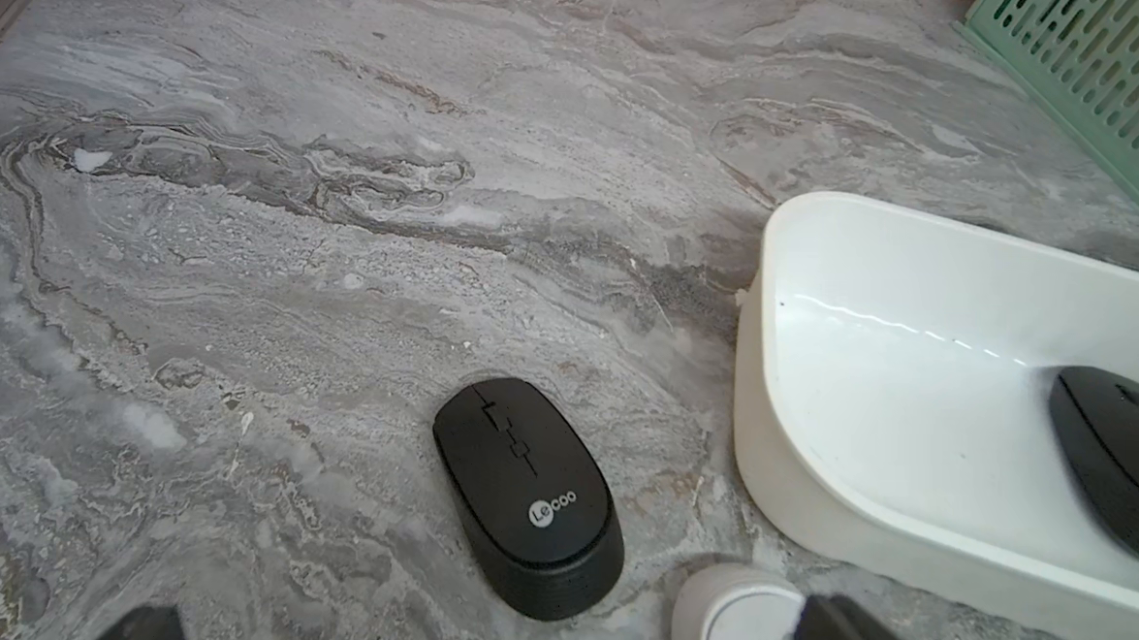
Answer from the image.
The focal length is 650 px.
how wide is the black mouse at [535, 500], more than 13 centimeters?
no
